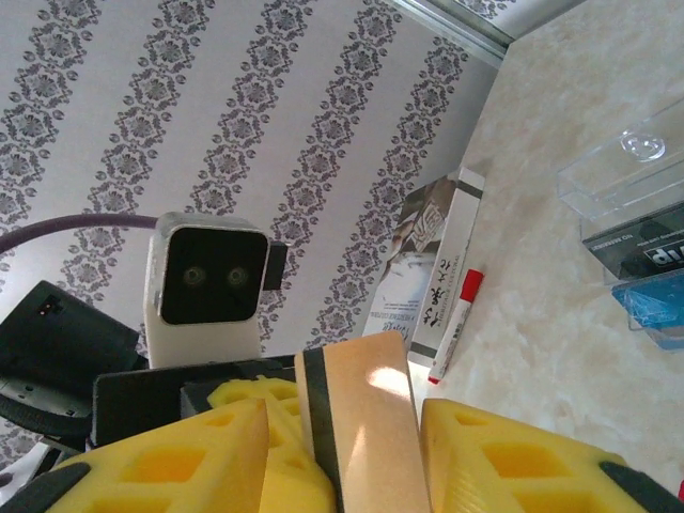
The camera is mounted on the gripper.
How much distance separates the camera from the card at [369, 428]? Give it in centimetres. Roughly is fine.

Estimated at 9 centimetres.

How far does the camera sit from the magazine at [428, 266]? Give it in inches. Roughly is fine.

The camera is 22 inches from the magazine at [428, 266].

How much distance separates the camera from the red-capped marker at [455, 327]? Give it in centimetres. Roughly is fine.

It's 50 centimetres away.

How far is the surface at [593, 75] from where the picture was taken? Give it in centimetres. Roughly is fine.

45 centimetres, roughly.

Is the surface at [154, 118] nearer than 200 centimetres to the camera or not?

yes

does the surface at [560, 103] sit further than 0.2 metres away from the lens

yes

